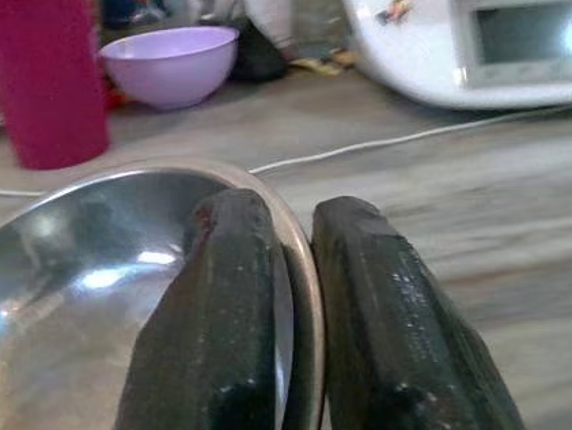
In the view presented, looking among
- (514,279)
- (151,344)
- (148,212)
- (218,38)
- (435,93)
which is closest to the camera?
(151,344)

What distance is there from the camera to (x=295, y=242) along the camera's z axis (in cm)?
10.0

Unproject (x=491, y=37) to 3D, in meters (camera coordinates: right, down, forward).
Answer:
(0.173, -0.151, 0.472)

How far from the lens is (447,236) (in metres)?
0.33

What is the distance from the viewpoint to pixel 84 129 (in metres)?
0.45

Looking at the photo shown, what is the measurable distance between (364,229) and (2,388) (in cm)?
14.8

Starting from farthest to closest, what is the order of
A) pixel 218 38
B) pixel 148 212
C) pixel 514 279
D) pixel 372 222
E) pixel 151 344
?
pixel 218 38 > pixel 514 279 > pixel 148 212 > pixel 372 222 > pixel 151 344

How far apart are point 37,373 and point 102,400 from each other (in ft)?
0.10

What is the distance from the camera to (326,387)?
3.09 inches

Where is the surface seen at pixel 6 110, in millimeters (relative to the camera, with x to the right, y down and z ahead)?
(-236, -87, 436)

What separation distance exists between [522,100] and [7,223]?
410mm

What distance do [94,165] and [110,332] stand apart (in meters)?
0.31

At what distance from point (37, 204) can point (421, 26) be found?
1.281ft

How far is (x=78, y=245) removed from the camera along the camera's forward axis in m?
0.19

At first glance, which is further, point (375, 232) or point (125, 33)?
point (125, 33)

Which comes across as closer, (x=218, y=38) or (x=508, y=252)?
(x=508, y=252)

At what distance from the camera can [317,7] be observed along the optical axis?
0.68m

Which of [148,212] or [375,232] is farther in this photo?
[148,212]

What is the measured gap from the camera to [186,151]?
1.529 feet

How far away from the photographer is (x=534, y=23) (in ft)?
1.55

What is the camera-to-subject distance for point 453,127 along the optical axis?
47.1cm

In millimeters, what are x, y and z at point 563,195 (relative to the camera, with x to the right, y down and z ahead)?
(174, -13, 362)

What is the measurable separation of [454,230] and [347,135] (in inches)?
6.50
